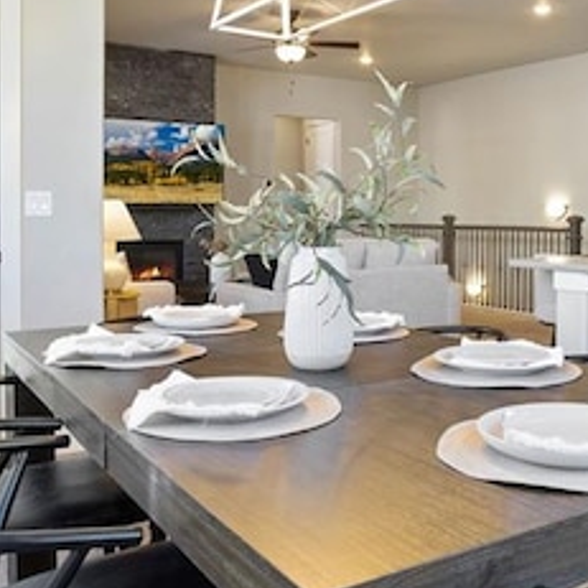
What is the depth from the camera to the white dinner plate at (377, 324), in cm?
217.8
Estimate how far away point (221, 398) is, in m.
1.335
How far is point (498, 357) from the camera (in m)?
1.687
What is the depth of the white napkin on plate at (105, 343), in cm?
175.7
